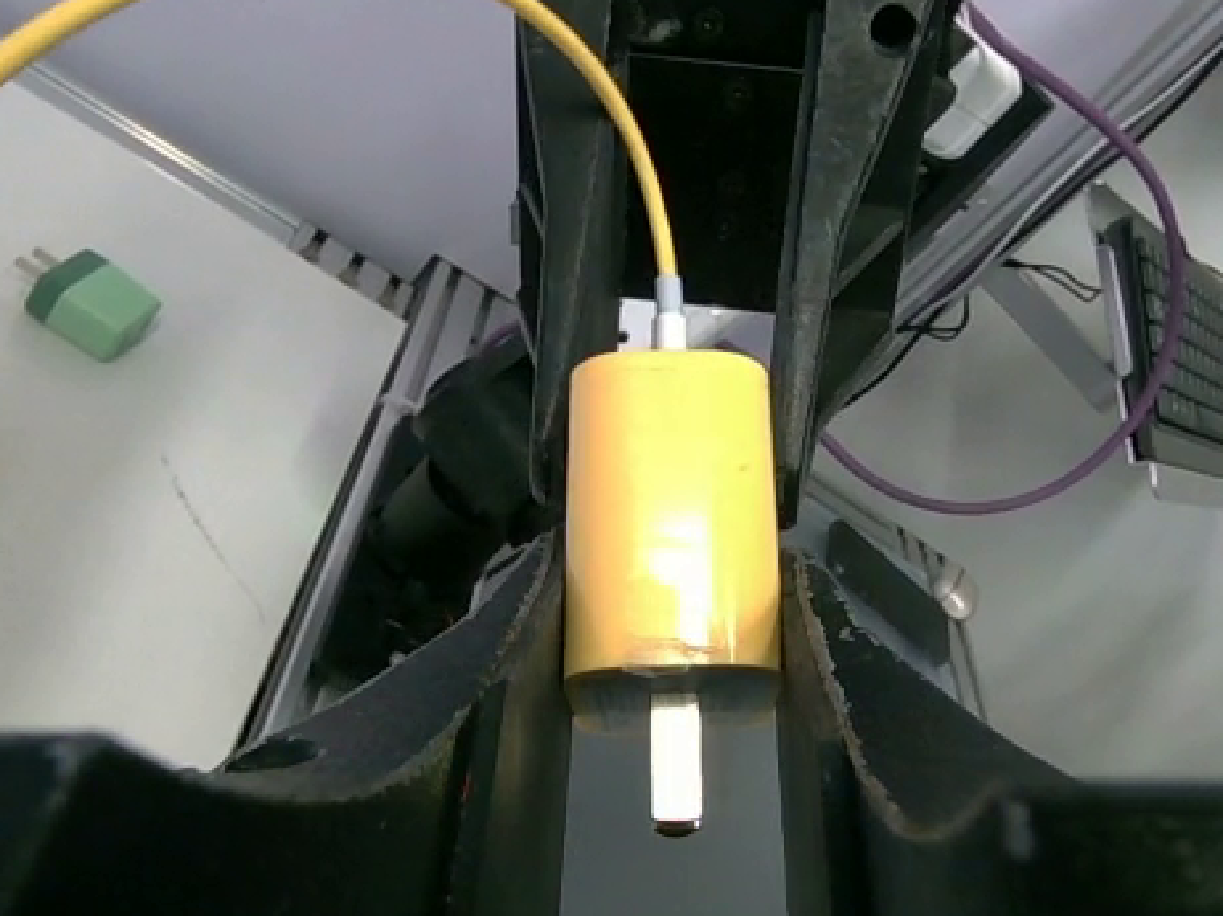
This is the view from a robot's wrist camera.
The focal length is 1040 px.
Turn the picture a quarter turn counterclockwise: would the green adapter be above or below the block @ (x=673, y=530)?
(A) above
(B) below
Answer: (B) below
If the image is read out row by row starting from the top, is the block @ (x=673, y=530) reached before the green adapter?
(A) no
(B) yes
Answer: (A) no
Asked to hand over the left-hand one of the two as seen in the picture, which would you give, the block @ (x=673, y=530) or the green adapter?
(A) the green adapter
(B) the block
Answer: (A) the green adapter
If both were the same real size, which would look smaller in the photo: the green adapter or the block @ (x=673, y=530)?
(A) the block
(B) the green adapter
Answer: (B) the green adapter
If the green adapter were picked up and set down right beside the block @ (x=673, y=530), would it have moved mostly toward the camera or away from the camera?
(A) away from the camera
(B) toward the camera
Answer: (B) toward the camera
